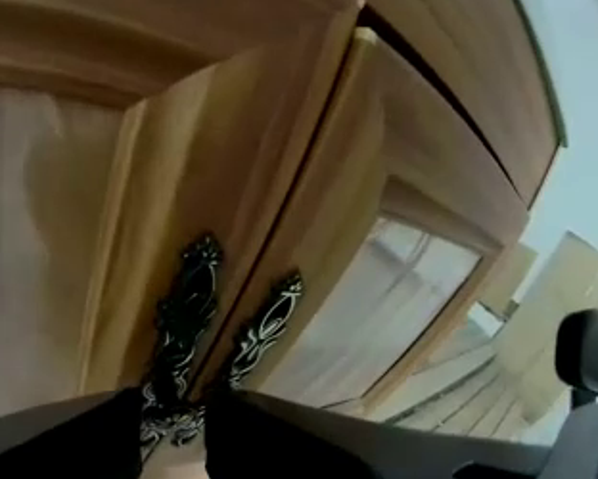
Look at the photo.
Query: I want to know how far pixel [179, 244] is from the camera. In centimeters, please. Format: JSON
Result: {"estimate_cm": 9.2}
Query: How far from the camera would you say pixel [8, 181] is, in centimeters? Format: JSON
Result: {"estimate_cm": 6.8}
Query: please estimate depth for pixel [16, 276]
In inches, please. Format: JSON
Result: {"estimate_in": 3.1}
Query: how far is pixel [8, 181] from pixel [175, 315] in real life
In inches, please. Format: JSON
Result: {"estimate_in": 3.3}
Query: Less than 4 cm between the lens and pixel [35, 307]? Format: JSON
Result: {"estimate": false}
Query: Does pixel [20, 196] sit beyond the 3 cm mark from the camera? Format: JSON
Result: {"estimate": true}
